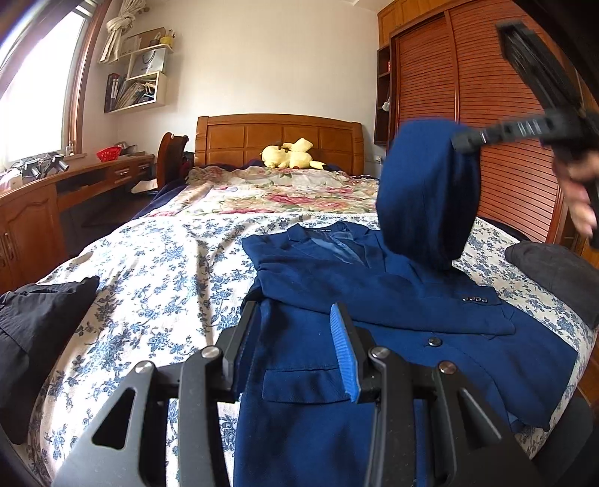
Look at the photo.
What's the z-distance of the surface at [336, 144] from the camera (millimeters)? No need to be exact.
It's about 1863 millimeters away.
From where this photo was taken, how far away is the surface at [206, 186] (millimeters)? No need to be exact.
I'd estimate 1172 millimeters.
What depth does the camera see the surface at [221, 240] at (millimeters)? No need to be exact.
About 543 millimeters.
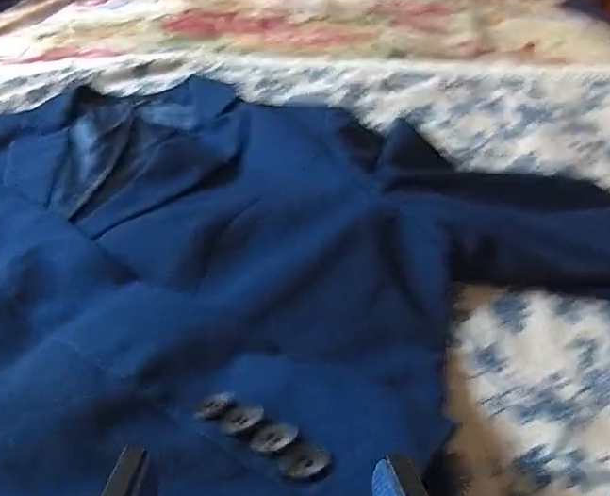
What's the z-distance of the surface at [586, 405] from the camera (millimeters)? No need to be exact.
It's about 243 millimeters away.
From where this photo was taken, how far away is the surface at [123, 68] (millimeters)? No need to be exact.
I'd estimate 644 millimeters.
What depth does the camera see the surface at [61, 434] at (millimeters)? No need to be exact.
About 202 millimeters.
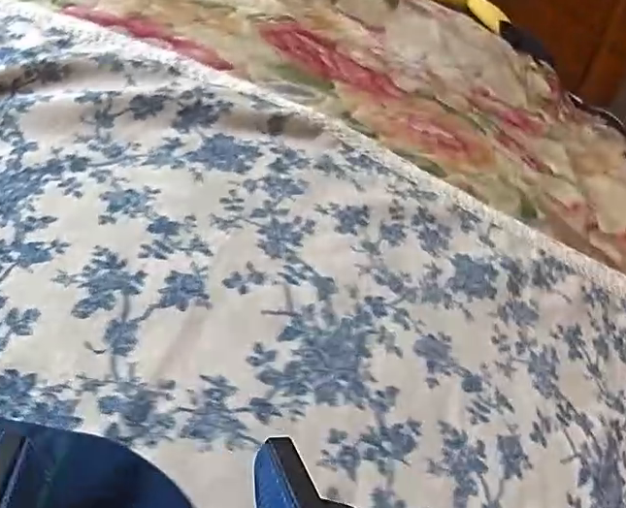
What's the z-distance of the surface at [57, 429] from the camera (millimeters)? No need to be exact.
It's about 214 millimeters away.
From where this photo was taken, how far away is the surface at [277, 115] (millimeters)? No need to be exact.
I'd estimate 547 millimeters.
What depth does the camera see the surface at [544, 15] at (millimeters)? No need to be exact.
About 1547 millimeters.
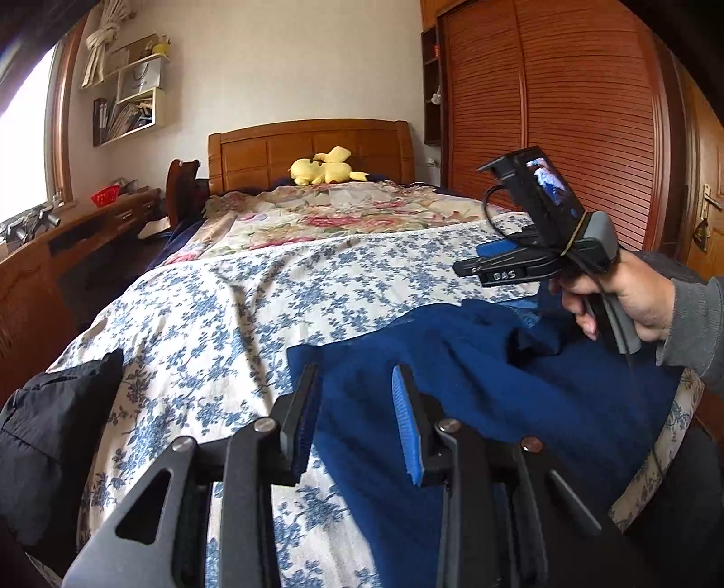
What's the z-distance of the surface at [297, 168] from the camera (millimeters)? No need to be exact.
It's about 1555 millimeters away.
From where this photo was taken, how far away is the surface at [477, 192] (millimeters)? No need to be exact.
I'd estimate 1452 millimeters.
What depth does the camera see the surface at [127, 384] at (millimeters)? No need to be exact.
About 269 millimeters.
